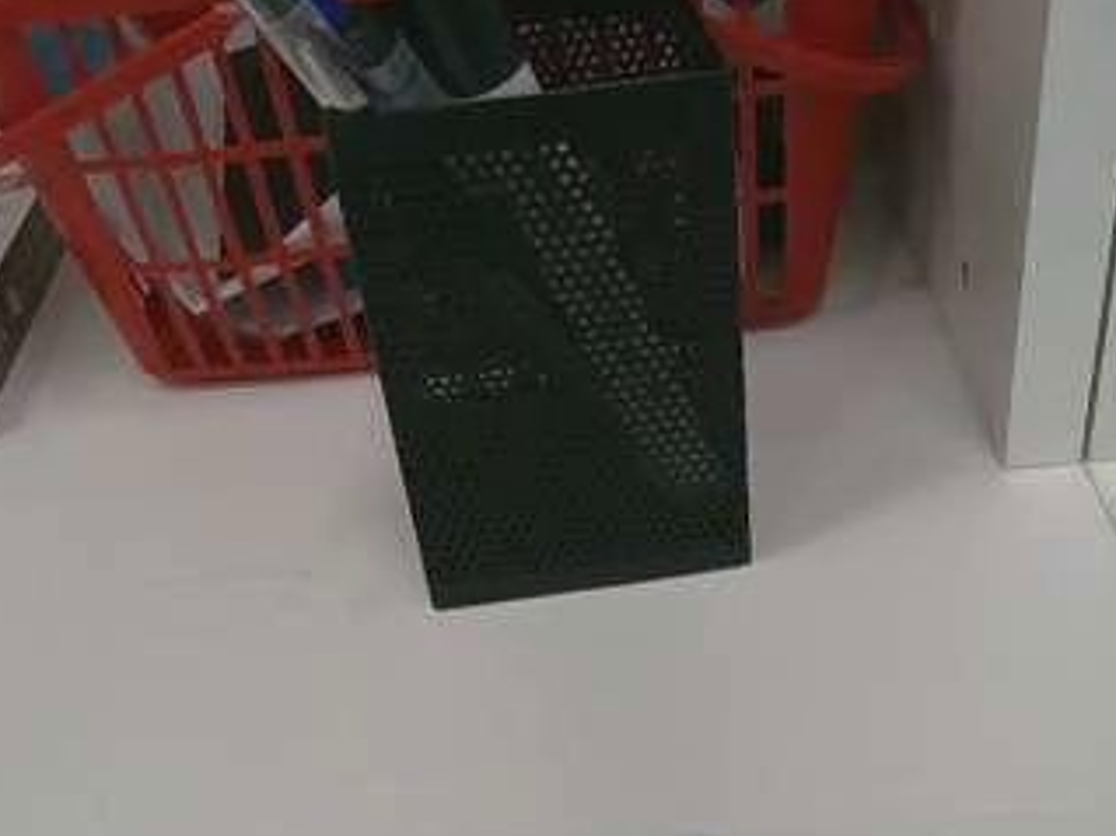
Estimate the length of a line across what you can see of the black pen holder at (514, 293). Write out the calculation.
Physical size ≈ 7.0 cm
Edges: (367, 317), (736, 259)
Size in the image = √((736 - 367)² + (317 - 259)²) = 374 px
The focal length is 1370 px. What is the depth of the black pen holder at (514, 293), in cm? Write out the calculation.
Depth = focal length × physical size / size in the image = 1370 × 7.0 / 374 = 25.6 cm
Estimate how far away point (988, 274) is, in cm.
31.9
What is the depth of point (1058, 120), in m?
0.268
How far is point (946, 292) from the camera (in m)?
0.362
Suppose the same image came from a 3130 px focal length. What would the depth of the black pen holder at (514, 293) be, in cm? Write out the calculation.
Depth = focal length × physical size / size in the image = 3130 × 7.0 / 374 = 58.6 cm
